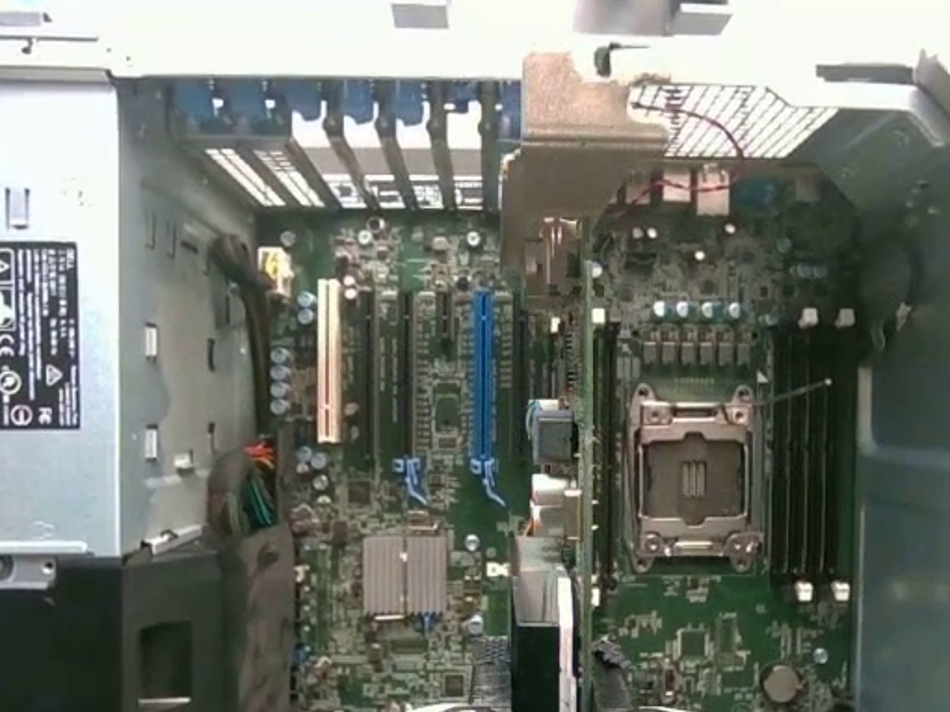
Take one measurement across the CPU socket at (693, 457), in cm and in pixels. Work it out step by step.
True size ≈ 8.4 cm
Endpoints: (692, 555), (695, 401)
Size in pixels = √((695 − 692)² + (555 − 401)²) = 154 px
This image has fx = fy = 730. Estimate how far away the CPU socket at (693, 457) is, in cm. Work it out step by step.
Distance = focal length × true size / size in pixels = 730 × 8.4 / 154 = 39.8 cm
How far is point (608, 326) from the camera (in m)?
0.391
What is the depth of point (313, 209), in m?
0.390
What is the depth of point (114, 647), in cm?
25.0
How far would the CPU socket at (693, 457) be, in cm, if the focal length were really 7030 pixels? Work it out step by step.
Distance = focal length × true size / size in pixels = 7030 × 8.4 / 154 = 383.5 cm
